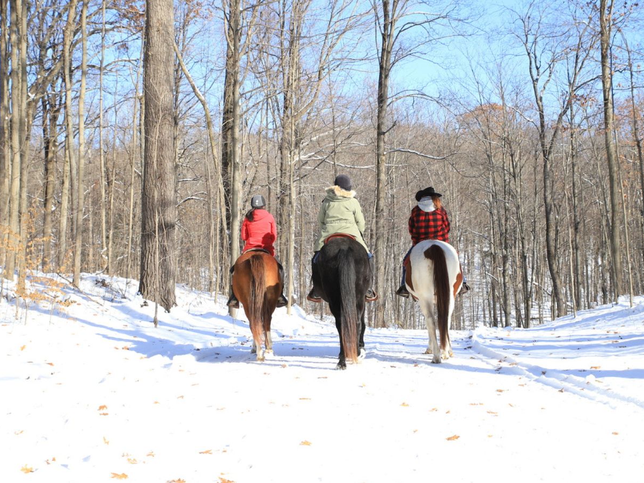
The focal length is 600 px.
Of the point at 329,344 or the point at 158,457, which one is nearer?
the point at 158,457

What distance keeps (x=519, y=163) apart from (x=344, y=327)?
2920 centimetres

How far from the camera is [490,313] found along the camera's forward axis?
135 ft

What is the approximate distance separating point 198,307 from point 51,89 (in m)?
15.3

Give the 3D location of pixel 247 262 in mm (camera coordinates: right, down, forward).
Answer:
(-1093, 311, 8833)

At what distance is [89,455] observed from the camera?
13.3ft

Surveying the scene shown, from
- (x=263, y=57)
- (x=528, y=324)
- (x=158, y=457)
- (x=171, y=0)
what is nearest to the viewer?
(x=158, y=457)

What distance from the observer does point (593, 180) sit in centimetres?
4028

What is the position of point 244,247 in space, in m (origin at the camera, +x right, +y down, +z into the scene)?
(-1.16, 0.09, 9.09)

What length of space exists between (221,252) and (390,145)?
11.4m

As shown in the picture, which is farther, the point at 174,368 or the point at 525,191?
the point at 525,191

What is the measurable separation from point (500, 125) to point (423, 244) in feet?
74.3

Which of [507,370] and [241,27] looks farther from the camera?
[241,27]

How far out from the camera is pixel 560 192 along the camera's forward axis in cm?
4318

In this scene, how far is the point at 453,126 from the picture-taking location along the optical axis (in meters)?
33.0

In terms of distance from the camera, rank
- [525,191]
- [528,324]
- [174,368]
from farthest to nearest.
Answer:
1. [525,191]
2. [528,324]
3. [174,368]

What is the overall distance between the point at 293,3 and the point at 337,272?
13.3 meters

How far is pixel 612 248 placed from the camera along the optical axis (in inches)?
645

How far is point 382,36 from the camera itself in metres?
20.6

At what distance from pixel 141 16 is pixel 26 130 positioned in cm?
581

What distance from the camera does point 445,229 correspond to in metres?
9.19

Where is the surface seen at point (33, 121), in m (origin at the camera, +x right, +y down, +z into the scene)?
(-11.73, -4.88, 24.91)

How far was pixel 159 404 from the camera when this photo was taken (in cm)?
563
